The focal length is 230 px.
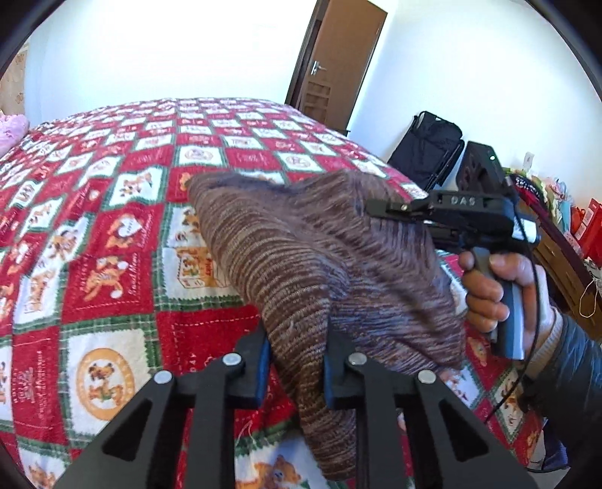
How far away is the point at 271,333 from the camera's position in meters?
0.100

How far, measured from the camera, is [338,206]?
0.206 meters

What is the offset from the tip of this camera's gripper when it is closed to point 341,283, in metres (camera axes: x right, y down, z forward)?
(0.031, -0.017, 0.018)

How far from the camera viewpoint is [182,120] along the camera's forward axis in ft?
1.672

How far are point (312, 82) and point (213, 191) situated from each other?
2.255m

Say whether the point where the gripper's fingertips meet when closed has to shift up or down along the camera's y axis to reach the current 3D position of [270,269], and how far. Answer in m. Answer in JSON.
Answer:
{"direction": "up", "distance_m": 0.028}

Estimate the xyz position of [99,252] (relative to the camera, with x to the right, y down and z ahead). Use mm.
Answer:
(-190, -4, 165)

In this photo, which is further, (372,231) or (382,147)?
(382,147)

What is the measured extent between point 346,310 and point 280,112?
818 mm

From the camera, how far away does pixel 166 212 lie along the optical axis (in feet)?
0.748

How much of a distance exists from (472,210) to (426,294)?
3.19 inches

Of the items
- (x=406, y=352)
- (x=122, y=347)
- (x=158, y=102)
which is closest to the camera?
(x=122, y=347)

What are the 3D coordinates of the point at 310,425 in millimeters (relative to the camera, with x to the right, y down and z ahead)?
(8, 81, 89)

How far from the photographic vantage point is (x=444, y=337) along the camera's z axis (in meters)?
0.160

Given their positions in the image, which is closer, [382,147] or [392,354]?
[392,354]

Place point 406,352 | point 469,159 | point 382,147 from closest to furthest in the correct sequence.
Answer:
1. point 406,352
2. point 469,159
3. point 382,147

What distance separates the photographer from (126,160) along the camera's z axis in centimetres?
29.0

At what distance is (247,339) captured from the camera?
0.096 metres

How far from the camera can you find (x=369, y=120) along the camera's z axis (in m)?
2.161

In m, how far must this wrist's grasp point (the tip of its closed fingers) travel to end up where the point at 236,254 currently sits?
0.049

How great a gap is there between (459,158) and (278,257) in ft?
6.672

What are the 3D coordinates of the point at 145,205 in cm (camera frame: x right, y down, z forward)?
(-17.6, -6.0, 22.6)

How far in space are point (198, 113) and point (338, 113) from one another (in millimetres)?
2055

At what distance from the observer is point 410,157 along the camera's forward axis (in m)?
1.709

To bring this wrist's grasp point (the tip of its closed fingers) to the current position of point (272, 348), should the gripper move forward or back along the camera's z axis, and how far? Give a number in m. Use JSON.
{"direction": "back", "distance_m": 0.032}

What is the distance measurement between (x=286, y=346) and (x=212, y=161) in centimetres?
33.7

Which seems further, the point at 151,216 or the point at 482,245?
the point at 151,216
